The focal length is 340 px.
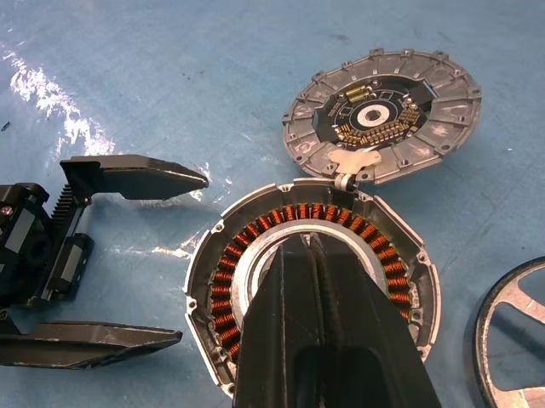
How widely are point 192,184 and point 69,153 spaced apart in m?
0.118

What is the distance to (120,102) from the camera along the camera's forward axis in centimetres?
25.1

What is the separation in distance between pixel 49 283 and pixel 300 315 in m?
0.158

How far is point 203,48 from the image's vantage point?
265 mm

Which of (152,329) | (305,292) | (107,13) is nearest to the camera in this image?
(305,292)

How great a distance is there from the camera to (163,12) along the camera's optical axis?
298 millimetres

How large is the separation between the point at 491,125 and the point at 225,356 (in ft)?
0.622

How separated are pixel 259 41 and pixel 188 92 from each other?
0.230ft

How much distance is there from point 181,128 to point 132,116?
4.4cm

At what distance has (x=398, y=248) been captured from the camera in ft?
0.448

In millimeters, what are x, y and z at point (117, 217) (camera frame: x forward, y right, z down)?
(202, -92, 8)

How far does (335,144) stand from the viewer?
0.169 m

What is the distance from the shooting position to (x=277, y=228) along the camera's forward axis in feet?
0.490

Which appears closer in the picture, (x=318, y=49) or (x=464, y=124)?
(x=464, y=124)

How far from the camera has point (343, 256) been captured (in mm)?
79

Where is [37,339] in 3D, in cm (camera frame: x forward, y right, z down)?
(13.2, -9.2, 5.4)

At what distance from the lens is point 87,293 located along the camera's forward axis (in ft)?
0.591

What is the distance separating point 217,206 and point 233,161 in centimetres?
3.2

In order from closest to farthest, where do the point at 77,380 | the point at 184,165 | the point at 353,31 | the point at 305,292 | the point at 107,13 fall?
the point at 305,292
the point at 77,380
the point at 184,165
the point at 353,31
the point at 107,13

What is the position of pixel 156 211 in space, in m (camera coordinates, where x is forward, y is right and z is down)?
(0.200, -0.067, 0.004)

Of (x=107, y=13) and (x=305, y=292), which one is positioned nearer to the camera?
(x=305, y=292)

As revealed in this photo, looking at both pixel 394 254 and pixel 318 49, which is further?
pixel 318 49

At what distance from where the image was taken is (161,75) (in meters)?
0.258
